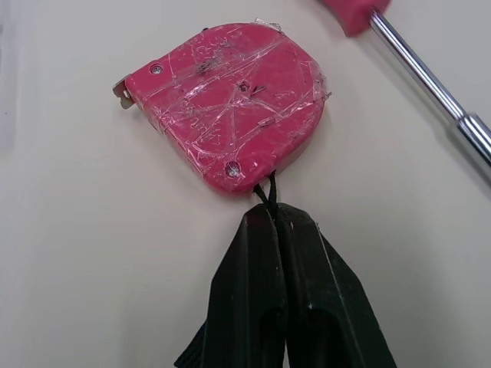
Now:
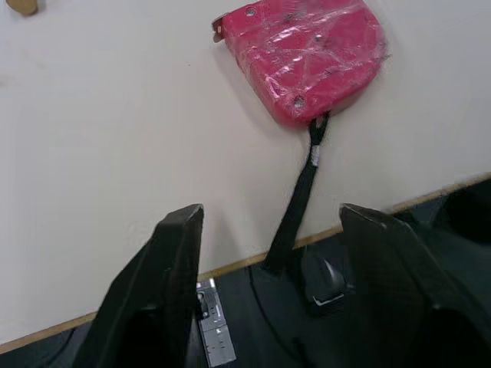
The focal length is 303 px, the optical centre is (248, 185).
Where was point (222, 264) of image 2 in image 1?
out of view
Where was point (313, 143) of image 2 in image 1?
moved
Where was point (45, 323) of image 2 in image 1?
out of view
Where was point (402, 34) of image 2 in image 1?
[480, 320]
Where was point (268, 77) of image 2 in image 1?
moved
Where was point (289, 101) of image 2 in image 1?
moved
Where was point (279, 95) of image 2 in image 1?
moved
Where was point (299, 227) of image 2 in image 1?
out of view
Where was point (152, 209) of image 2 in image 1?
out of view
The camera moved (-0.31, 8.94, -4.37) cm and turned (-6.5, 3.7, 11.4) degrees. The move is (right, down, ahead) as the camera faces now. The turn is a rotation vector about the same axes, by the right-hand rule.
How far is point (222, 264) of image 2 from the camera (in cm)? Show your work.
Same point in image 1: out of view, so can't triangulate
Estimated depth: about 12.3 cm
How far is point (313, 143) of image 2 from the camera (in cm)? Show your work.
Same point in image 1: it moved, so can't triangulate
Estimated depth: about 13.2 cm
